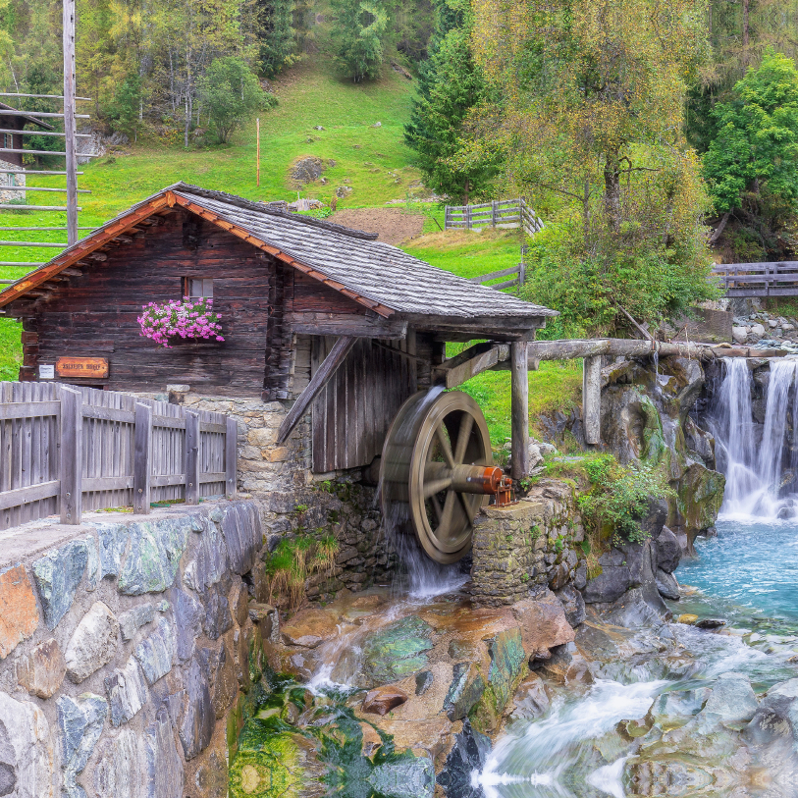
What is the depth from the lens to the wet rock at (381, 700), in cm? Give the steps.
Edges: (363, 711), (399, 689)
Physical size across the view ≈ 31.9 cm
Size in the image = sqrt((399 - 363)^2 + (711 - 689)^2) = 42 px
Focal length ≈ 860 px
Depth = focal length * physical size / size in the image = 860 * 31.9 / 42 = 653.2 cm
